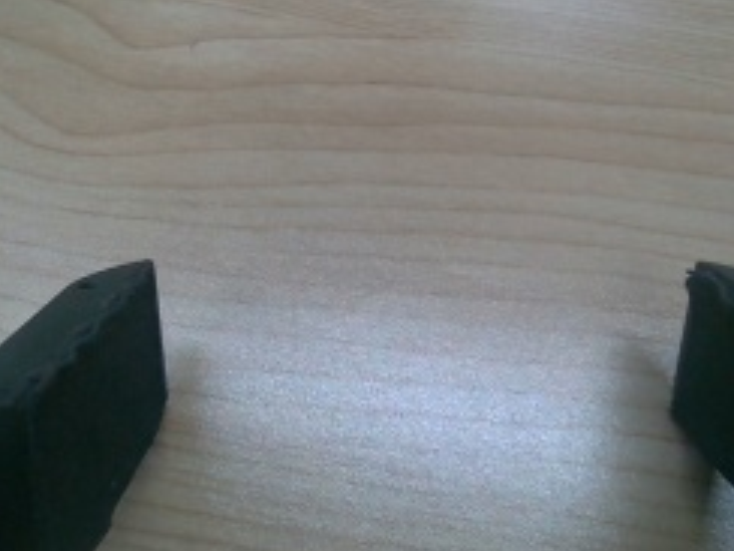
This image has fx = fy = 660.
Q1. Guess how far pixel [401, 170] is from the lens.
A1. 0.13 meters

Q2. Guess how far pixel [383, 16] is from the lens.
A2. 0.14 meters

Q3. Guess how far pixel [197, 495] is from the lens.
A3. 0.10 meters

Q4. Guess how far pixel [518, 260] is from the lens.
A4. 0.12 meters

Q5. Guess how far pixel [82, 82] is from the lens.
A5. 0.14 meters

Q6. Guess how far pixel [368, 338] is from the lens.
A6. 0.11 meters

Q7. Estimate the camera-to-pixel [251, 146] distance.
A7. 0.13 meters

